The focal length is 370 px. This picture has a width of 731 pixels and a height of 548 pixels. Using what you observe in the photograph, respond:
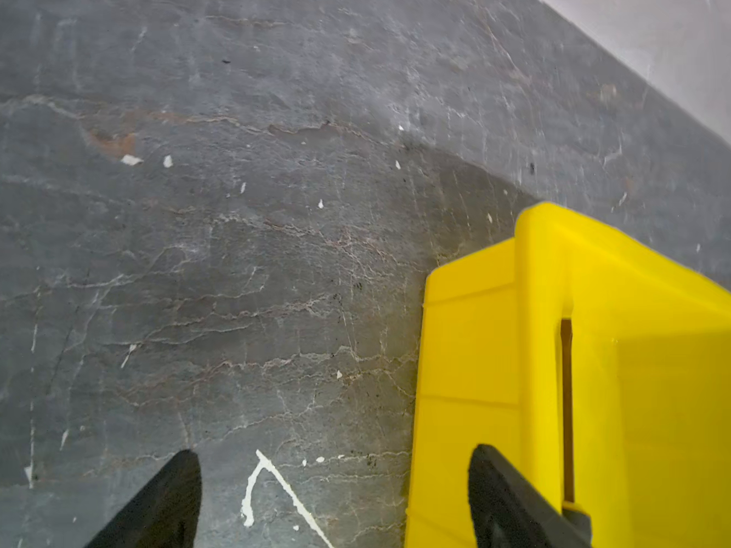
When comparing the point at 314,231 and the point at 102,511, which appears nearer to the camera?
the point at 102,511

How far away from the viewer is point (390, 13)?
0.24 metres

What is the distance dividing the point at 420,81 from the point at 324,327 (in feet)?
0.55

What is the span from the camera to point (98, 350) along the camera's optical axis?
0.426 feet

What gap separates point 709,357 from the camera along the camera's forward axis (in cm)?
21.7

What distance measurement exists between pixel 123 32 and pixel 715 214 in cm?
54.1

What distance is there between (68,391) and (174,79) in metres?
0.13

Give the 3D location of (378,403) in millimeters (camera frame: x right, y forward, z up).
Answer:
(5, 181, -58)

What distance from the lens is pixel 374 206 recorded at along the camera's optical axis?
20.4cm

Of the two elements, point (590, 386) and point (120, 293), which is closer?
point (120, 293)

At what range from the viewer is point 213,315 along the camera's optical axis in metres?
0.15

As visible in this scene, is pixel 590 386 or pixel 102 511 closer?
pixel 102 511

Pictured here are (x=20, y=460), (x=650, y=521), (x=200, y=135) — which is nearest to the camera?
(x=20, y=460)

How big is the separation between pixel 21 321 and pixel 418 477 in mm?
169

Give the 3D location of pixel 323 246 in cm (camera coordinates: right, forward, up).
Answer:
(-2.2, 18.4, 1.3)

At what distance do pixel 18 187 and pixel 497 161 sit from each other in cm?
26.2

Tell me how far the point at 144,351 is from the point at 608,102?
0.42m

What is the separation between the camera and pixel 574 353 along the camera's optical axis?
24.5cm

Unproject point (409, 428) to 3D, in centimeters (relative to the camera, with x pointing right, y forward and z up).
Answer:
(2.1, 18.7, -7.1)

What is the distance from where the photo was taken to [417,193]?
221 millimetres

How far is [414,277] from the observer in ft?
0.68

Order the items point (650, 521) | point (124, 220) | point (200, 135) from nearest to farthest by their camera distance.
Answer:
point (124, 220) → point (200, 135) → point (650, 521)

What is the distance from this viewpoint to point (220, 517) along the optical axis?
13.9 centimetres
